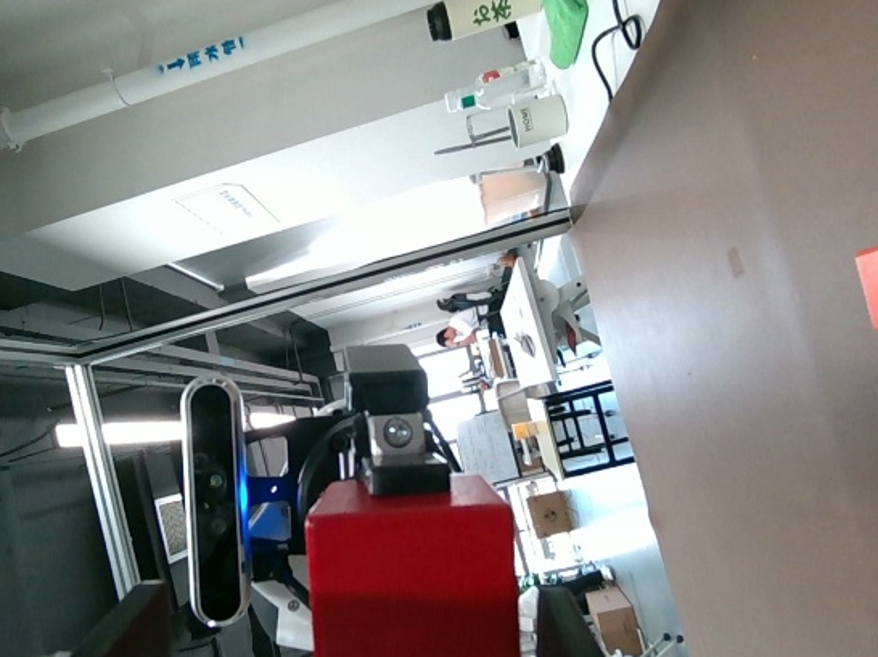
Q1. What's the distance from the claw tips to the red block at pixel (412, 572)?
A) 5 cm
B) 2 cm
A1. A) 5 cm

